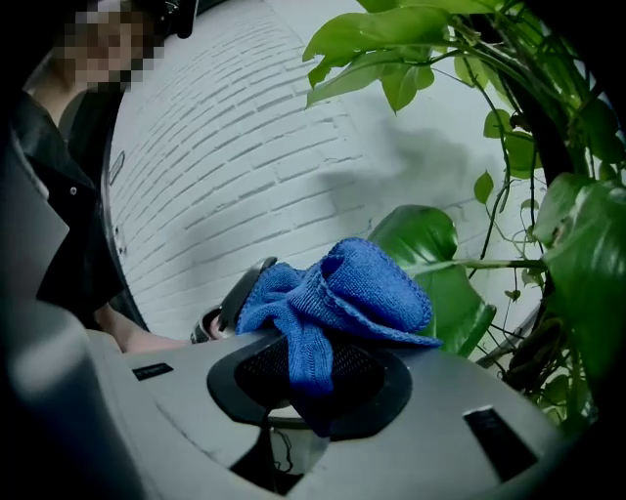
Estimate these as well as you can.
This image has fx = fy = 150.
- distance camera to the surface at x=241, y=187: 16 inches
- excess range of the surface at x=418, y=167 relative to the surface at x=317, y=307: 10 inches
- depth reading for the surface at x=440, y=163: 13 inches
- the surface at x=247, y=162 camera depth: 15 inches
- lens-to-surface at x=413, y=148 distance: 13 inches
